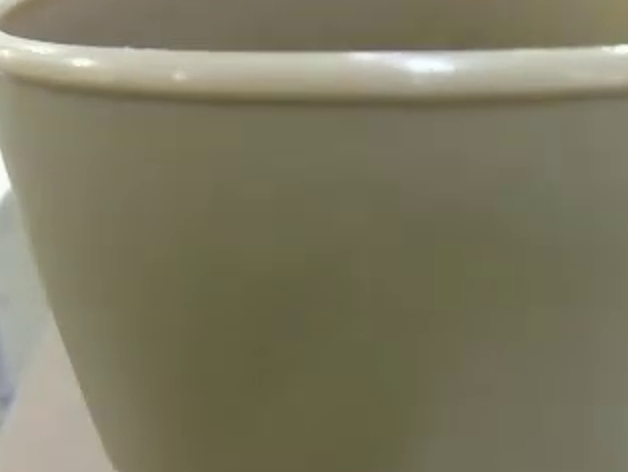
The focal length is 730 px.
- Depth of pixel column 328, row 99 from the viewer, in meters?
- around 0.045 m
- distance from camera to the brown cup near column 378, row 306, in meters?
- around 0.052 m
- Check whether the distance from the camera to pixel column 570, row 338 is below 0.071 m.
- yes
- At what distance from the camera does pixel column 626, row 147 appear, in meters?
- around 0.047 m
